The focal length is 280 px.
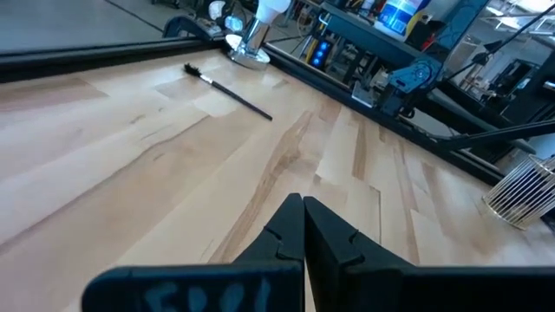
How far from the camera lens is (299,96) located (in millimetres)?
526

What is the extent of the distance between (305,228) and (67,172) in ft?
0.630

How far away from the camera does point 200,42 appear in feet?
1.599

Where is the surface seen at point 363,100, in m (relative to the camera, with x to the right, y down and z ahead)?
(0.182, -0.127, 0.608)

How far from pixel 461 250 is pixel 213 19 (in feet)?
10.456

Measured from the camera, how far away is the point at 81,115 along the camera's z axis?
0.244 meters

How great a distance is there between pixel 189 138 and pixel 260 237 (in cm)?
23.5

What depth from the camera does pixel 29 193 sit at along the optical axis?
17.2cm

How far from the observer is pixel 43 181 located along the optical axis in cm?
18.2

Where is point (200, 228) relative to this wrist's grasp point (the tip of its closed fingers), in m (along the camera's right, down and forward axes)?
(-0.068, 0.032, 0.096)

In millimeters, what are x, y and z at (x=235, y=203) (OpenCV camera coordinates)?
(-38, 38, 240)

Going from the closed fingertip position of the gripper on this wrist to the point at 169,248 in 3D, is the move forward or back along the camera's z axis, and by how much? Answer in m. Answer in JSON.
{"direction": "forward", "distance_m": 0.073}

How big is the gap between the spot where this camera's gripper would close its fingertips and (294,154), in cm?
23.9

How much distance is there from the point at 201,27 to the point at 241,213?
1.290ft

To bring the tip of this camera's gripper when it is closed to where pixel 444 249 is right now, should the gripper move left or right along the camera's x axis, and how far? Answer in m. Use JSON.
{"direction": "right", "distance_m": 0.178}

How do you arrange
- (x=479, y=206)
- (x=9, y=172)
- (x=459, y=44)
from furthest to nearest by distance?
(x=459, y=44), (x=479, y=206), (x=9, y=172)

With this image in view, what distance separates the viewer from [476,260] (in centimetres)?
32.8

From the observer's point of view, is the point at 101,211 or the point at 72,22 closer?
the point at 101,211

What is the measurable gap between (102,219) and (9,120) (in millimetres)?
116

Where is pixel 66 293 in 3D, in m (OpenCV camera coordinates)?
(-0.108, 0.068, 0.140)

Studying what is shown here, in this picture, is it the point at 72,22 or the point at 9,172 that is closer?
the point at 9,172

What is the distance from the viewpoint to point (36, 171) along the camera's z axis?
186mm

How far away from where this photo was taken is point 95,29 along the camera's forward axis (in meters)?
2.315

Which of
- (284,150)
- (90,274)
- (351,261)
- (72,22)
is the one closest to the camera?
(351,261)

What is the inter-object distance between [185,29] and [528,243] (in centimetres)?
66.1

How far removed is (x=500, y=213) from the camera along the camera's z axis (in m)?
0.466

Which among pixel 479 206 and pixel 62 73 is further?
pixel 479 206
